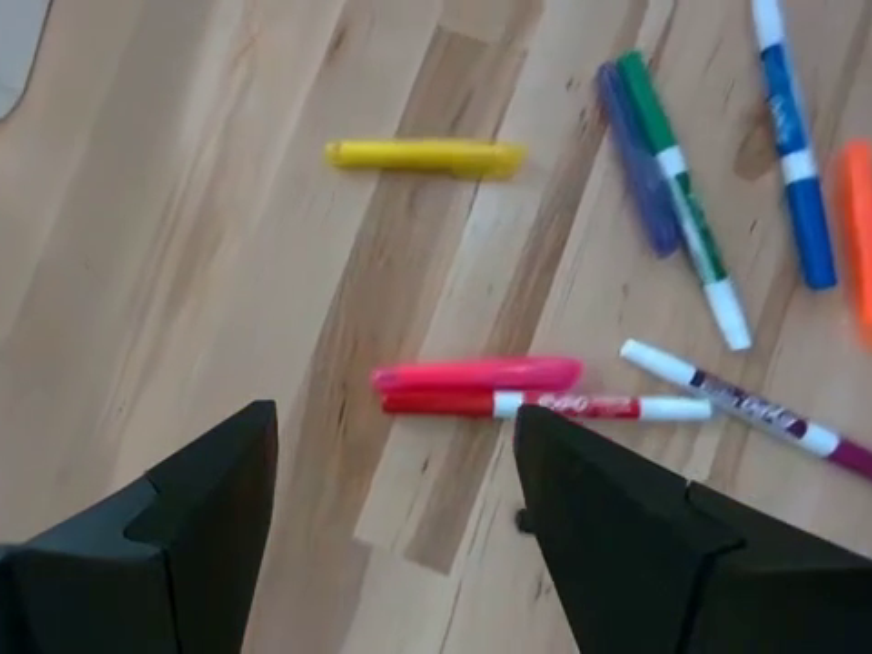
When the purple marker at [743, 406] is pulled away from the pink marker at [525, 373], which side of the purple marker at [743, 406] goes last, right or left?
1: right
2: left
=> 2
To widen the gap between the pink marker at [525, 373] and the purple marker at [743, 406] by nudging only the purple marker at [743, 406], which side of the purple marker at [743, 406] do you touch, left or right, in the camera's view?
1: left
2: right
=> 1
